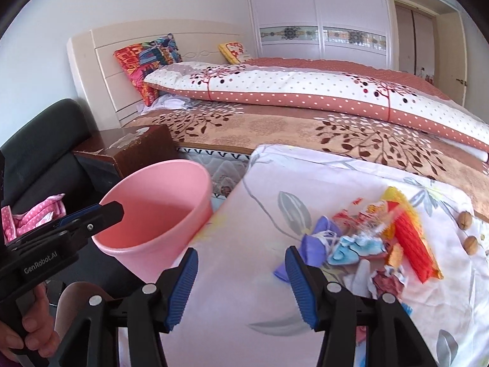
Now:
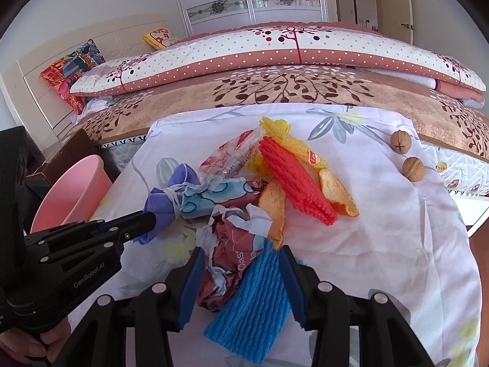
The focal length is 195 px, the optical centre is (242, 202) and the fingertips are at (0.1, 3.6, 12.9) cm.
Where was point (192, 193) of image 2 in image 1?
[346, 244]
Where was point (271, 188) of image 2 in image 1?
[395, 250]
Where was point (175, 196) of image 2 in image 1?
[326, 242]
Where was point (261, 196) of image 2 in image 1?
[390, 256]
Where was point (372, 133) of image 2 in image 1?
[446, 209]
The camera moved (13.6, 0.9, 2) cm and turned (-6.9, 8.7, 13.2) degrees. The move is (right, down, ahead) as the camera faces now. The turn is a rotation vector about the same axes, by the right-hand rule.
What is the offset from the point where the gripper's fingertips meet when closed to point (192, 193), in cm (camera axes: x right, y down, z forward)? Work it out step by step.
In image 1: (346, 244)
Lens distortion: too large to triangulate
Depth ≈ 18.3 cm
Right of the camera = (x − centre x) × depth / focal length = (192 − 242) × 18.3 / 195 = -4.7 cm
Down from the camera = (y − centre y) × depth / focal length = (193 − 202) × 18.3 / 195 = -0.8 cm
Offset = (right, down, depth) − fingertips = (-4.7, -0.8, 18.3) − (0.1, 3.6, 12.9) = (-4.8, -4.4, 5.4) cm
Between the fingers? no
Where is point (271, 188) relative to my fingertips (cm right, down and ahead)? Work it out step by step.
In image 1: (395, 250)
Lens distortion: too large to triangulate
Depth ≈ 18.6 cm
Right of the camera = (x − centre x) × depth / focal length = (271 − 242) × 18.6 / 195 = 2.8 cm
Down from the camera = (y − centre y) × depth / focal length = (188 − 202) × 18.6 / 195 = -1.3 cm
Offset = (right, down, depth) − fingertips = (2.8, -1.3, 18.6) − (0.1, 3.6, 12.9) = (2.7, -4.9, 5.7) cm
Between the fingers? no
